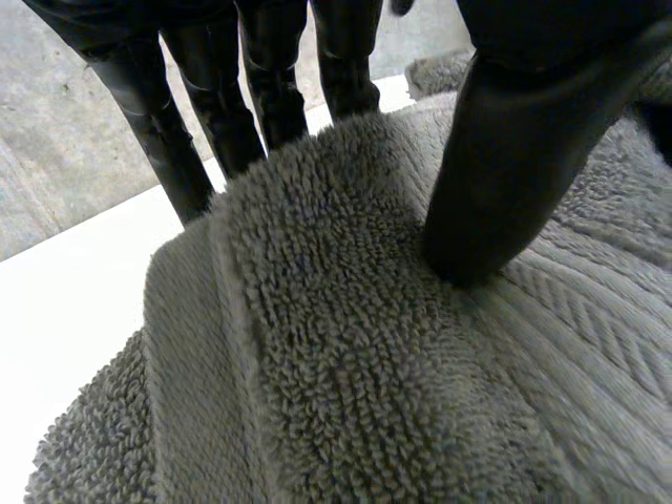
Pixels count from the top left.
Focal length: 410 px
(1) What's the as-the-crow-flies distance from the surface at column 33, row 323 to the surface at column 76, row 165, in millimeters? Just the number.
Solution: 250
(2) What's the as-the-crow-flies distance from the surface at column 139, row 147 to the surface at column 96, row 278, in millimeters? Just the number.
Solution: 245
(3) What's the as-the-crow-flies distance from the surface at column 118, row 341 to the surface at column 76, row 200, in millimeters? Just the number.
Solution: 299
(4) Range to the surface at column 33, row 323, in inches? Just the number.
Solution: 13.8
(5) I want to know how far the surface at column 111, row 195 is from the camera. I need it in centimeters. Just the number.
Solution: 55.1
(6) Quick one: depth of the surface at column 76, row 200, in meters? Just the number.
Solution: 0.522
